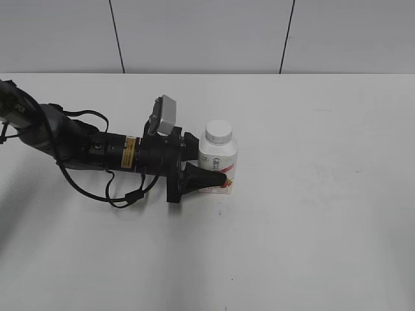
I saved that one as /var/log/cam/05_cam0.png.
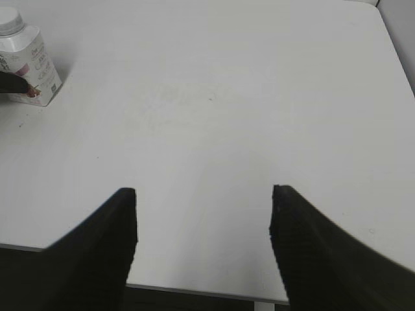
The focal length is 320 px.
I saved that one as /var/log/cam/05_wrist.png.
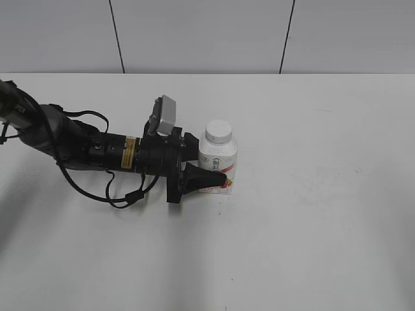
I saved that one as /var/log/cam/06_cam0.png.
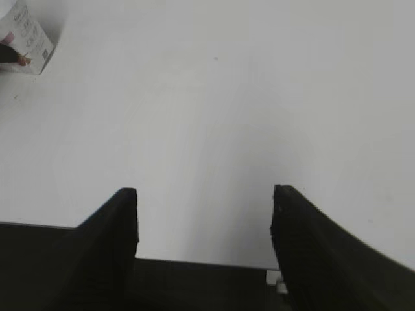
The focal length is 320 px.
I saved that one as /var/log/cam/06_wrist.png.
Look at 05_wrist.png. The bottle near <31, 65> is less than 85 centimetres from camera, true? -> yes
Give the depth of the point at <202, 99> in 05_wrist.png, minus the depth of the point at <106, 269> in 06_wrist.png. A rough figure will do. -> 40 centimetres
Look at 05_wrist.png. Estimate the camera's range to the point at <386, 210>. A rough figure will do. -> 38 centimetres
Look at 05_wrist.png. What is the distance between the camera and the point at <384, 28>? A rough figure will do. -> 62 centimetres
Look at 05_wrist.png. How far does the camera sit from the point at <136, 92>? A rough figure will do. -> 49 centimetres
